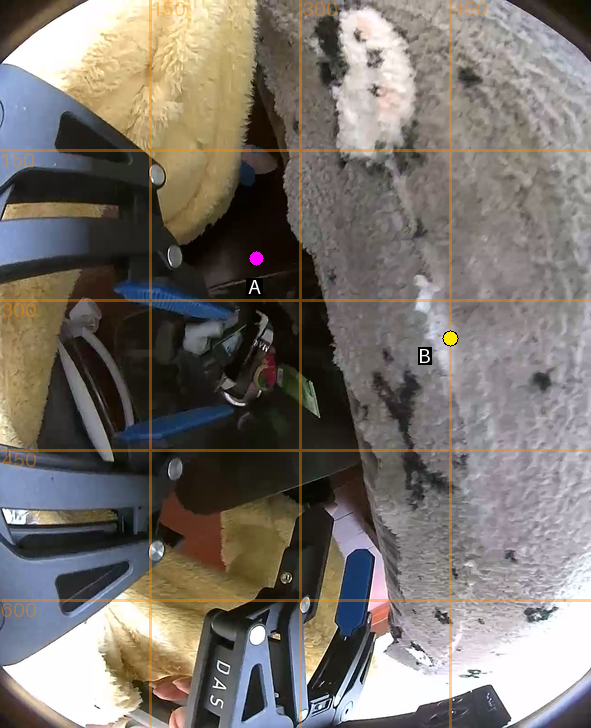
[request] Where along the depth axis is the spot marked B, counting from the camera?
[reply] 0.097 metres.
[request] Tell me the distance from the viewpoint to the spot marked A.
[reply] 0.377 metres.
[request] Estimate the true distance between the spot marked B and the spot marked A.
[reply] 0.335 metres.
